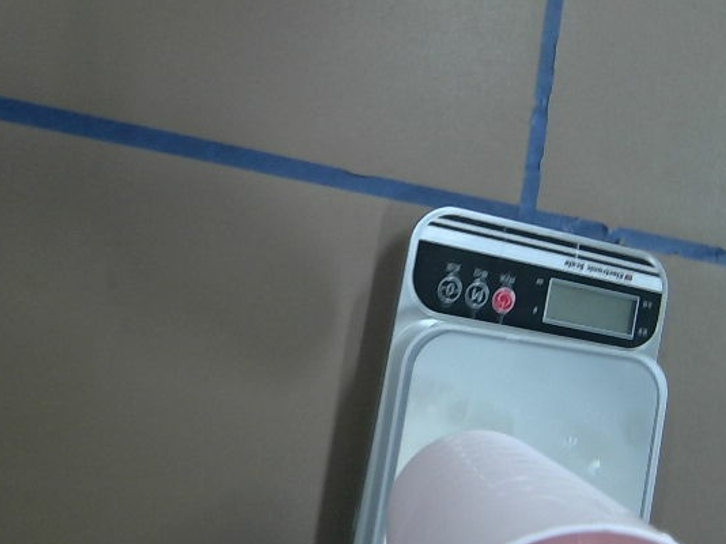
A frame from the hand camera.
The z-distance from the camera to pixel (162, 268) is 28.5 cm.
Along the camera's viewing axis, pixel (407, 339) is 29.7 cm out.
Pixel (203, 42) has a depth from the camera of 29.1 cm.
